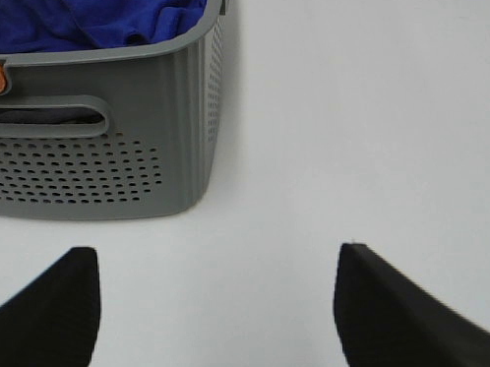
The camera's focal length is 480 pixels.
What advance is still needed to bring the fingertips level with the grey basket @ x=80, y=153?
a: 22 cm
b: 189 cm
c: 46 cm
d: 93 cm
a

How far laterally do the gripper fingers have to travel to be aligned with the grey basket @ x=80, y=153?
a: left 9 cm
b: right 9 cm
a

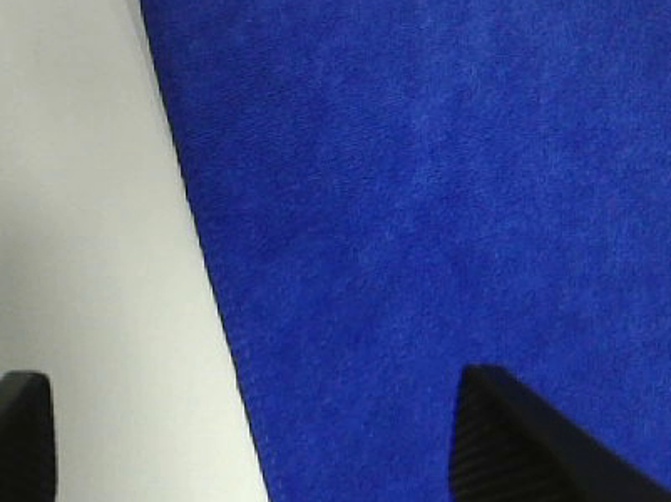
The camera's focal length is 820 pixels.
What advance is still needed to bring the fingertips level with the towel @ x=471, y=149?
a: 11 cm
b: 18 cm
b

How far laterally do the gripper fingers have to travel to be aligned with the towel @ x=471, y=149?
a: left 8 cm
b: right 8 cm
b

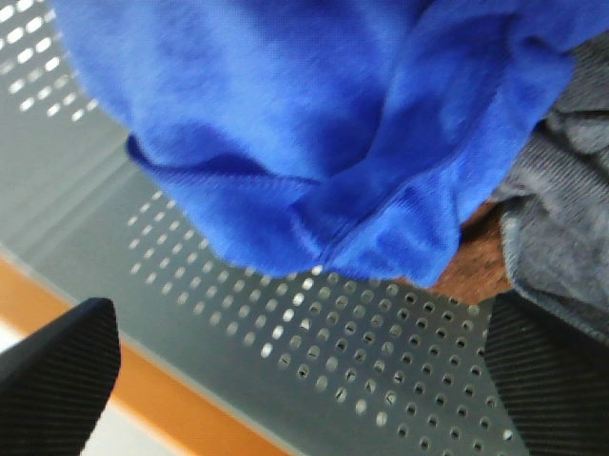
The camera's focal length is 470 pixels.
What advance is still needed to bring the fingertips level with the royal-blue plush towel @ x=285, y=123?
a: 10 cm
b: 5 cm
a

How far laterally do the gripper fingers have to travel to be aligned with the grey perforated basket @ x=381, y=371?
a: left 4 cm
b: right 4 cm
b

